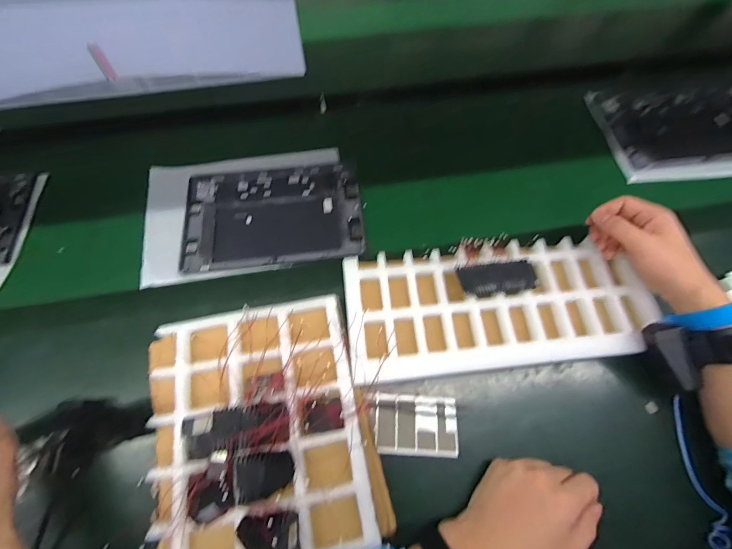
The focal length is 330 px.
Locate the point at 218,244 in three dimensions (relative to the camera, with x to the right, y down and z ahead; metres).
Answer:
(-0.209, -0.043, 0.466)

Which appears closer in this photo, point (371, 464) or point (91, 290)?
point (371, 464)

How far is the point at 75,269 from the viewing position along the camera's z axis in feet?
1.568

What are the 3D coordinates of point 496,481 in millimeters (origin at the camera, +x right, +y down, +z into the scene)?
(125, 198, 316)

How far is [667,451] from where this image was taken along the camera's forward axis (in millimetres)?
355

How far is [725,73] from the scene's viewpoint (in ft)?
1.904

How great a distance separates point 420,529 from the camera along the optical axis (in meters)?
0.332

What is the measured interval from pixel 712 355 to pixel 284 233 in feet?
1.690

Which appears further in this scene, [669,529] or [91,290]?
[91,290]

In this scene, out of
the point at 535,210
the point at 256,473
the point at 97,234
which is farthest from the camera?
the point at 535,210

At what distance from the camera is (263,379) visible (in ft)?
1.188

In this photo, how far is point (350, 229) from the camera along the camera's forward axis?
47.4cm

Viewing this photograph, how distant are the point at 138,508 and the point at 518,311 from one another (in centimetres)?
47.5

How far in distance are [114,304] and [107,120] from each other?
0.368 m

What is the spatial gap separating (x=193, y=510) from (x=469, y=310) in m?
0.344

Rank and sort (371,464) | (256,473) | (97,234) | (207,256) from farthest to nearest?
(97,234) → (207,256) → (371,464) → (256,473)

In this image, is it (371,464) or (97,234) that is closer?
(371,464)

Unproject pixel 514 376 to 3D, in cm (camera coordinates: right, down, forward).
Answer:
(17.6, 12.0, 39.0)

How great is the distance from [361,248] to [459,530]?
0.325m

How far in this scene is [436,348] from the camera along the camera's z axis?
1.334 ft

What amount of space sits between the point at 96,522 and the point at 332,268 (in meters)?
0.365

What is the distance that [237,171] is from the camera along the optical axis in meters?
0.516

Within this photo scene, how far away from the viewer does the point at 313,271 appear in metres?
0.448
